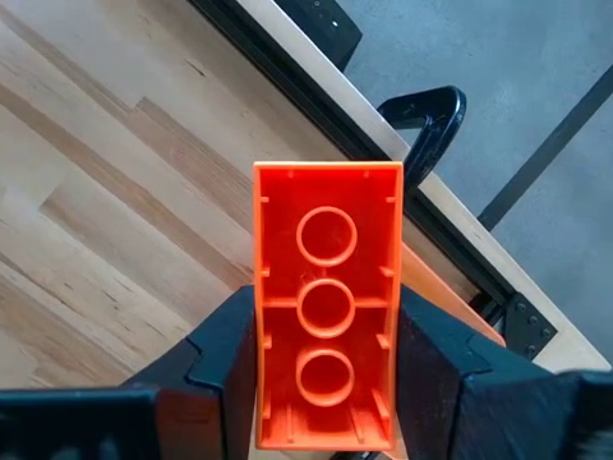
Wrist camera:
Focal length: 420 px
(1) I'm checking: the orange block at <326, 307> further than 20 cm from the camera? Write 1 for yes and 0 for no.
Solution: 0
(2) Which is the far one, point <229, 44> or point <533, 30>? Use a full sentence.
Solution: In this photo, of point <229, 44> and point <533, 30>, the more distant one is point <533, 30>.
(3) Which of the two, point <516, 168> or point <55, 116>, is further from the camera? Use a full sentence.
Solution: Of point <516, 168> and point <55, 116>, the more remote from the camera is point <516, 168>.
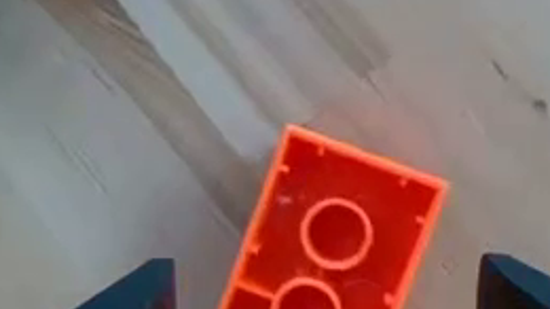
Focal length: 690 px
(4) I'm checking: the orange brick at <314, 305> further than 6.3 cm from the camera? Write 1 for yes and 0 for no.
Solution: 1
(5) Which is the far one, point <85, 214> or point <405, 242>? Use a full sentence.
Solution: In this photo, of point <85, 214> and point <405, 242>, the more distant one is point <85, 214>.
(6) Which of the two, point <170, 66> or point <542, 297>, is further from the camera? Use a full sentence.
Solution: Of point <170, 66> and point <542, 297>, the more remote from the camera is point <170, 66>.
